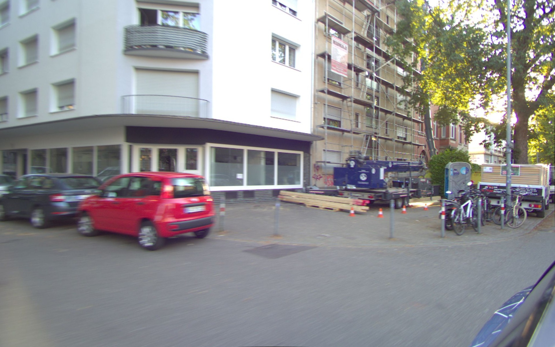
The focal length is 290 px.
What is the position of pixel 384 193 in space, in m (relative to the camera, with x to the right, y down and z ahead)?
(4.69, 0.96, 12.14)

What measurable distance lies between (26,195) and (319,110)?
552 inches

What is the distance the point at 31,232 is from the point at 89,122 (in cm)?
551

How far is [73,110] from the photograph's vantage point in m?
13.4

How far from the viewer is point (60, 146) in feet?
46.6

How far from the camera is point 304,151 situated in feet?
53.8

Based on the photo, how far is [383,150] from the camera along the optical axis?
2242 centimetres

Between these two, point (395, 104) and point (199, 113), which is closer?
point (199, 113)

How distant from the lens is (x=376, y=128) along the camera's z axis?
855 inches

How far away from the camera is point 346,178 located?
40.3 ft

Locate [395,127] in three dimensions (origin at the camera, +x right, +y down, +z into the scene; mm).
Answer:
(10000, -3399, 23573)

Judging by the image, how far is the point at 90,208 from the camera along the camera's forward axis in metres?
6.71

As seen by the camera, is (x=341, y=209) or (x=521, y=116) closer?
(x=341, y=209)

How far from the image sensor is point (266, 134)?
1435 centimetres

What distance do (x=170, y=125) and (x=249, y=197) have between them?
473 cm

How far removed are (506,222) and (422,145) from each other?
19.2 meters

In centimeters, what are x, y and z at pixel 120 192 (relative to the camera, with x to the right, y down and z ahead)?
(-337, 47, 631)

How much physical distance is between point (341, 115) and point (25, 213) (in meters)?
16.4

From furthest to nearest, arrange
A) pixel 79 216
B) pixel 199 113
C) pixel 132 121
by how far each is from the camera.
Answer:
pixel 199 113, pixel 132 121, pixel 79 216

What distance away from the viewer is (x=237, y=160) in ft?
53.3

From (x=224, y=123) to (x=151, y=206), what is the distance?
624 centimetres

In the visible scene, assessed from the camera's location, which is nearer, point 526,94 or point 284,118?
point 284,118

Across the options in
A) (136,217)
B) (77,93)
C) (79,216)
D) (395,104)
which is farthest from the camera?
(395,104)
